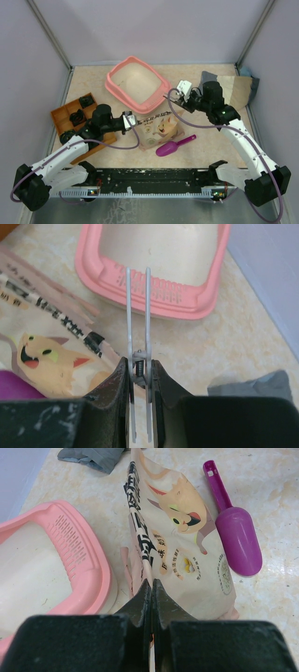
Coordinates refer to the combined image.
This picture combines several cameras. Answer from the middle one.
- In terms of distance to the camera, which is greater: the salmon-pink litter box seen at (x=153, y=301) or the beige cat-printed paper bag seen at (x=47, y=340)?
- The salmon-pink litter box, I'd say.
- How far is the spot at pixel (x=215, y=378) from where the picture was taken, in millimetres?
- Roughly 431 mm.
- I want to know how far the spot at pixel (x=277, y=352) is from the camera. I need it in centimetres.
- Close to 50.5 cm.
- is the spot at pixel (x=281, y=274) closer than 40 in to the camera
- yes
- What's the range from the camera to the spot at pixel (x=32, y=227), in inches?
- I'd estimate 15.5 in.
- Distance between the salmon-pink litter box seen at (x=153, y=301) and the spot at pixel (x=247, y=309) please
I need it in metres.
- I get 0.315 m.
